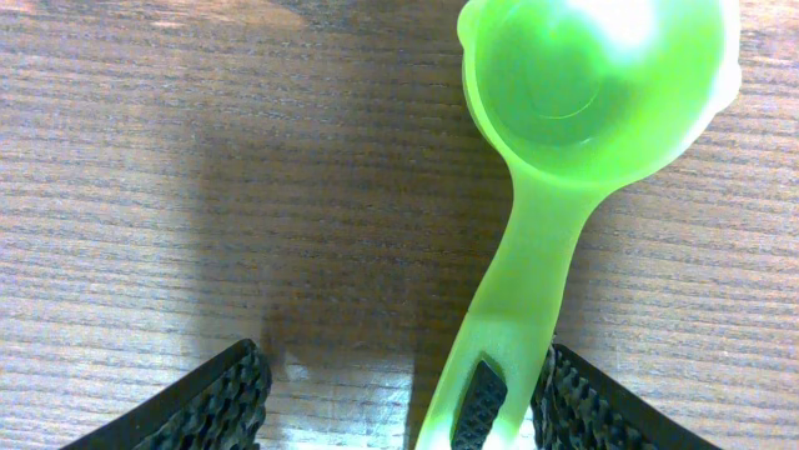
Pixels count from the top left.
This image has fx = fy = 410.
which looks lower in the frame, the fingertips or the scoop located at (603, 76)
the fingertips
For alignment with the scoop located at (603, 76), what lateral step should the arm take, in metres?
right: 0.045 metres
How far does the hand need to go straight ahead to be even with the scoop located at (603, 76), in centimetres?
~2.3 centimetres
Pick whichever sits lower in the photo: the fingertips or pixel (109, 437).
pixel (109, 437)
